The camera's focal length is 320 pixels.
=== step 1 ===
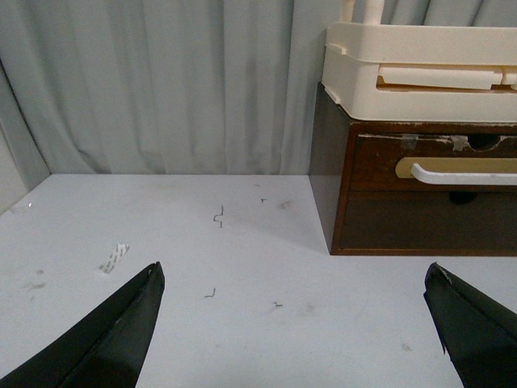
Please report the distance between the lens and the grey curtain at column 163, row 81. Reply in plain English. Estimated at 0.602 meters.
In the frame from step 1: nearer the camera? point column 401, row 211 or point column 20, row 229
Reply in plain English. The closer one is point column 401, row 211.
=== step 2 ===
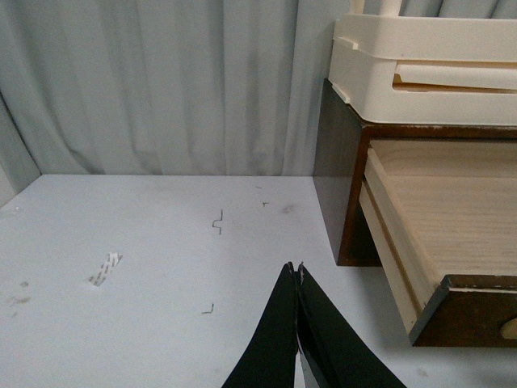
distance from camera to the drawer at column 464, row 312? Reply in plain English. It's 0.211 meters away.
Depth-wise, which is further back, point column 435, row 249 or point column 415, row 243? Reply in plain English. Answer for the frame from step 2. Point column 435, row 249, by depth.
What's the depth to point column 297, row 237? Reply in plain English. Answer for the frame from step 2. 0.527 meters from the camera.
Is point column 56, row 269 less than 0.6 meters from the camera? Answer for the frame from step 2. yes
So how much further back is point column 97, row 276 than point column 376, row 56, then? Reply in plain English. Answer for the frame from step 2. The gap is 0.114 meters.
